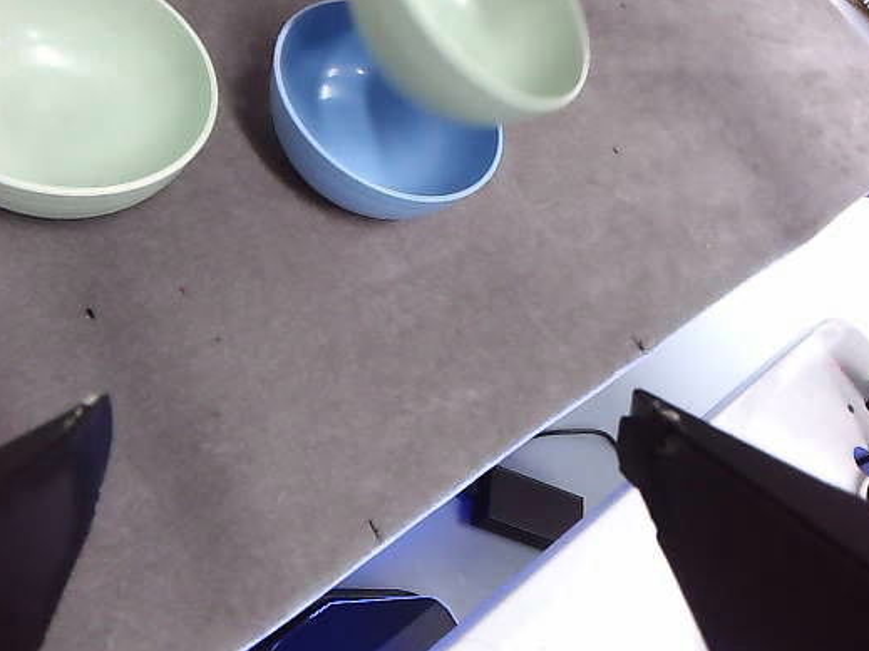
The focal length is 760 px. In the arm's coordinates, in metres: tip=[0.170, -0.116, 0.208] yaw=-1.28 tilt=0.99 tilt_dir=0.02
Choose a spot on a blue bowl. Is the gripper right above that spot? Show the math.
Blue bowl: pixel (389, 159)
Where the gripper would land: (166, 614)
Offset right in the picture ≈ 0.095 m
Offset up in the picture ≈ 0.260 m
Picture right, in the arm's axes = (cos(yaw), sin(yaw)) = (cos(-1.28), sin(-1.28)) = (0.287, -0.958)
Picture up, in the arm's axes = (-sin(yaw), cos(yaw)) = (0.958, 0.287)
Move = offset right * picture right + offset up * picture up = 0.095 * (0.287, -0.958) + 0.260 * (0.958, 0.287) = (0.276, -0.016) m
Goal = tip + move = (0.170, -0.116) + (0.276, -0.016) = (0.446, -0.132) m
Length of the move = sqrt(0.276^2 + (-0.016)^2) = 0.276 m
Lined up (within 0.02 m)? 0.276 >= 0.02, so no
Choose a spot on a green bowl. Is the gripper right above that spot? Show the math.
Green bowl: pixel (47, 81)
Where the gripper would land: (166, 614)
Offset right in the picture ≈ -0.097 m
Offset up in the picture ≈ 0.241 m
Picture right, in the arm's axes = (cos(yaw), sin(yaw)) = (cos(-1.28), sin(-1.28)) = (0.287, -0.958)
Picture up, in the arm's axes = (-sin(yaw), cos(yaw)) = (0.958, 0.287)
Move = offset right * picture right + offset up * picture up = -0.097 * (0.287, -0.958) + 0.241 * (0.958, 0.287) = (0.203, 0.162) m
Goal = tip + move = (0.170, -0.116) + (0.203, 0.162) = (0.373, 0.046) m
Length of the move = sqrt(0.203^2 + 0.162^2) = 0.260 m
Lined up (within 0.02 m)? 0.260 >= 0.02, so no
